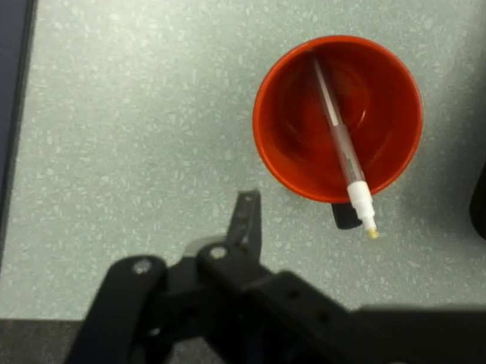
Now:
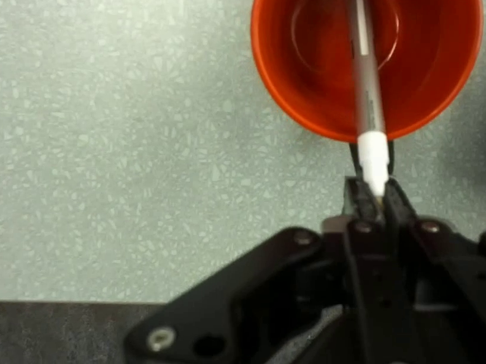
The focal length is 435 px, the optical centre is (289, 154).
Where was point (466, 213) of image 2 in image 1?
[423, 246]
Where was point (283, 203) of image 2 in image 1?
[272, 236]
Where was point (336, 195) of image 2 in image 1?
[316, 231]
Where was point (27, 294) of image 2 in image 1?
[44, 313]
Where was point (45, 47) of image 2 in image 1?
[78, 104]
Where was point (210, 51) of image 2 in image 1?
[216, 111]
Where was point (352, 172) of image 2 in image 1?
[330, 211]
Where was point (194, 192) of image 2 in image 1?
[197, 225]
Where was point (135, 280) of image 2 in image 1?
hidden
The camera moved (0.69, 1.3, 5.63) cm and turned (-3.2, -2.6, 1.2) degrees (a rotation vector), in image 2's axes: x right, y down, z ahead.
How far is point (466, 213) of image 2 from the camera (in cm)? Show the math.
Match in image 1: (423, 246)
Lens distortion: small
Without the rotation = (423, 246) rotated by (3.2, 2.6, -1.2) degrees = (445, 219)
Disparity in x = 445 - 466 = -21 px
Pixels from centre = 445 - 289 = 156 px
Depth = (focal length × move right - pixels from centre × move ahead) / disparity = (435 × 0.69 - 156 × 5.63) / (-21) = (300.15 - 878.28) / (-21) = -578.13 / (-21) = 27.5 cm
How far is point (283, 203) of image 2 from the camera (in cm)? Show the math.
Match in image 1: (272, 236)
Lens distortion: small
Without the rotation = (272, 236) rotated by (3.2, 2.6, -1.2) degrees = (293, 211)
Disparity in x = 293 - 283 = 10 px
Pixels from centre = 293 - 289 = 4 px
Depth = (focal length × move right - pixels from centre × move ahead) / disparity = (435 × 0.69 - 4 × 5.63) / 10 = (300.15 - 22.52) / 10 = 277.63 / 10 = 27.8 cm
